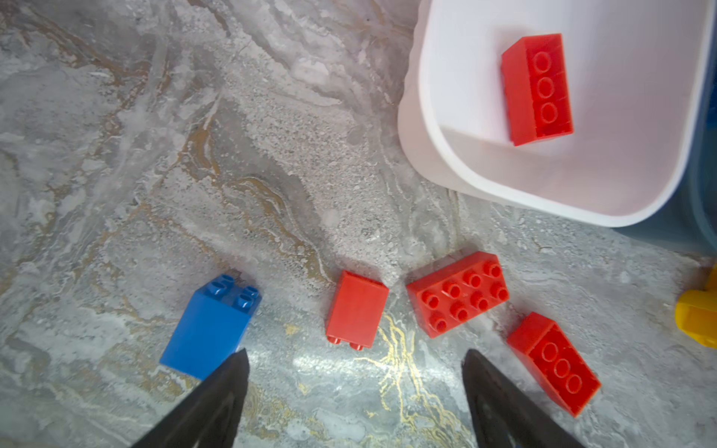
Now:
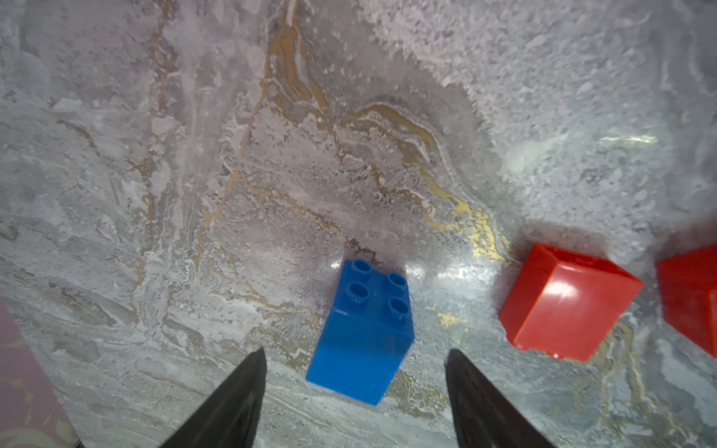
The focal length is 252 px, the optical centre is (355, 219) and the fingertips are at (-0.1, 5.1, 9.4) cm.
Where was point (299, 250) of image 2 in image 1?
[180, 267]
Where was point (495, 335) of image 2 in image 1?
[324, 341]
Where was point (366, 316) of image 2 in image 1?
[220, 301]
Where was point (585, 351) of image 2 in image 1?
[369, 339]
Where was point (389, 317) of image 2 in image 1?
[237, 303]
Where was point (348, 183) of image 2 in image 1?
[227, 221]
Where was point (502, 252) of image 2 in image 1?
[324, 275]
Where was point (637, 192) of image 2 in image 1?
[388, 243]
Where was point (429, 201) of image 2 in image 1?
[279, 238]
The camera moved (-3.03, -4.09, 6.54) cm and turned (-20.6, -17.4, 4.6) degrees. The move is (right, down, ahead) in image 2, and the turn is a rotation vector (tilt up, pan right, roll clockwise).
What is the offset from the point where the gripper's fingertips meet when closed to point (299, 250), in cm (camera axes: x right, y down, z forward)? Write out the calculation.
In image 1: (180, 267)
Lens distortion: small
Corrected for the turn = (180, 267) rotated by (20.6, 17.4, -4.6) degrees = (278, 184)
Parallax in y = 184 - 250 = -66 px
Pixels from centre = 184 - 219 = -35 px
Depth = (focal length * move down - pixels from centre * move ahead) / parallax = (252 * (-4.09) - (-35) * 6.54) / (-66) = (-1030.68 - (-228.9)) / (-66) = -801.78 / (-66) = 12.1 cm
Right of the camera = (x - centre x) * depth / focal length = (299 - 355) * 12.1 / 252 = -2.7 cm
Down from the camera = (y - centre y) * depth / focal length = (250 - 219) * 12.1 / 252 = 1.5 cm
From the fingertips = (right, down, depth) - fingertips = (-2.7, 1.5, 12.1) - (-0.1, 5.1, 9.4) = (-2.6, -3.6, 2.7) cm
Would closing now pinch that exact spot? no
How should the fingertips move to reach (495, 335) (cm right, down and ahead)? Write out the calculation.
In image 1: (324, 341)
Lens distortion: small
Corrected for the turn = (324, 341) rotated by (20.6, 17.4, -4.6) degrees = (407, 241)
Parallax in y = 241 - 335 = -94 px
Pixels from centre = 241 - 219 = 22 px
Depth = (focal length * move down - pixels from centre * move ahead) / parallax = (252 * (-4.09) - 22 * 6.54) / (-94) = (-1030.68 - 143.88) / (-94) = -1174.56 / (-94) = 12.5 cm
Right of the camera ≈ 7.0 cm
Down from the camera ≈ 5.3 cm
From the fingertips = (right, down, depth) - fingertips = (7.0, 5.3, 12.5) - (-0.1, 5.1, 9.4) = (7.1, 0.2, 3.1) cm
Would closing now pinch that exact spot? no
